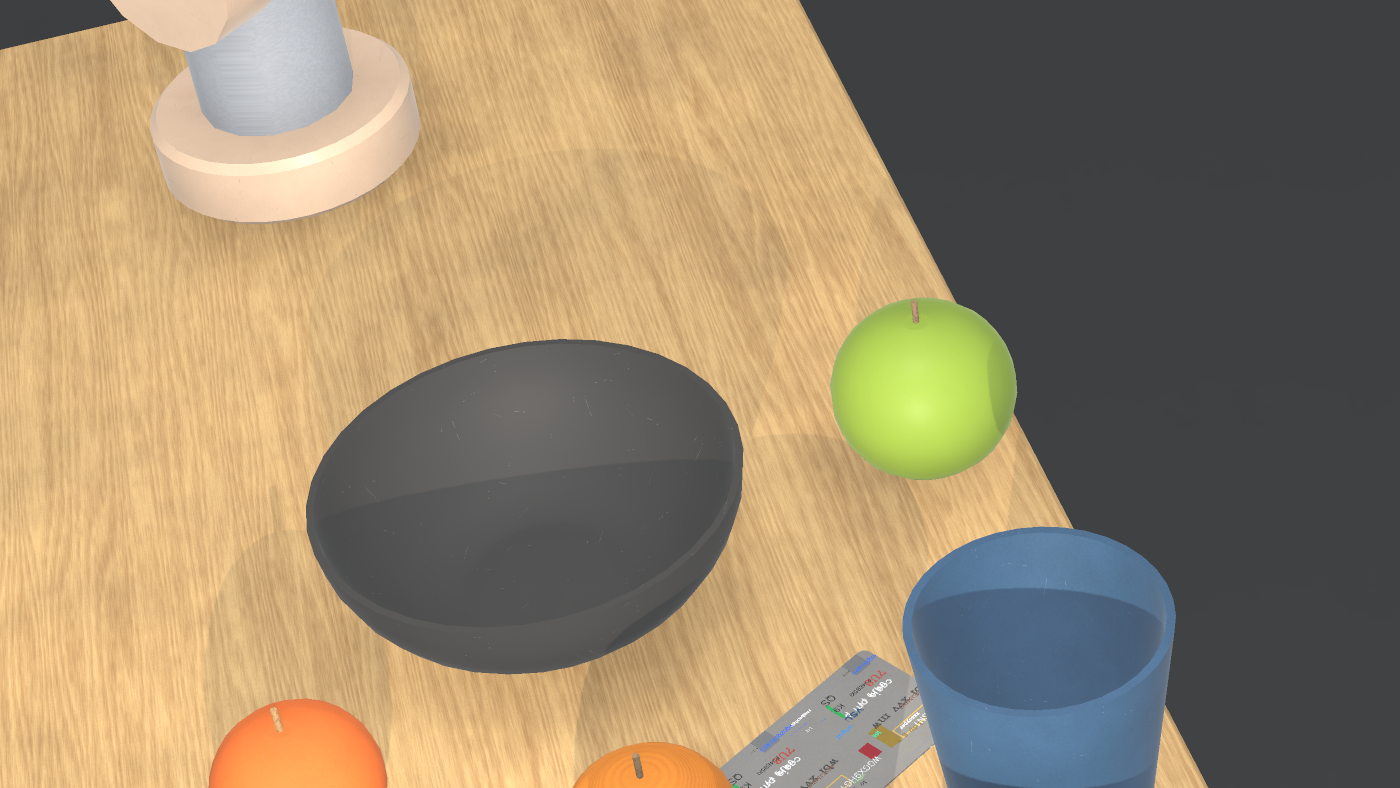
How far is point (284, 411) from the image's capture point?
4.064 ft

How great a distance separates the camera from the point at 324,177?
4.390ft

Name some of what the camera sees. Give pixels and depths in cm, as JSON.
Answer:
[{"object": "card", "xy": [840, 733], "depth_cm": 104.3}]

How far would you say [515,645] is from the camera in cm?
103.0

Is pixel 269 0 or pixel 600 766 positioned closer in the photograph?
pixel 600 766

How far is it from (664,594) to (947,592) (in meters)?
0.133

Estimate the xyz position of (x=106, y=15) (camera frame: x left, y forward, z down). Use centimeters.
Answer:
(70.1, 334.0, -44.7)

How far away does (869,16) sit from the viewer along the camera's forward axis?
10.211 ft

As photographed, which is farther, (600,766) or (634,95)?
(634,95)

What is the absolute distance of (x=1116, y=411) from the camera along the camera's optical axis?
254.2cm

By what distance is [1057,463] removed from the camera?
8.198 ft

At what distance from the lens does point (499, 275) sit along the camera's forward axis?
4.251 ft

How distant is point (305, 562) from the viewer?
115.9cm

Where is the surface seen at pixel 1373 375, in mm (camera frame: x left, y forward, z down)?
(-604, 2533, -17)

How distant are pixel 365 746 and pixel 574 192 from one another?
40.2 cm

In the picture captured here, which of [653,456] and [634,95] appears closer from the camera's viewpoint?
[653,456]

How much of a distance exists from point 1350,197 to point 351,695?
1842mm

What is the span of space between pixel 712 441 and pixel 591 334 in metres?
0.149
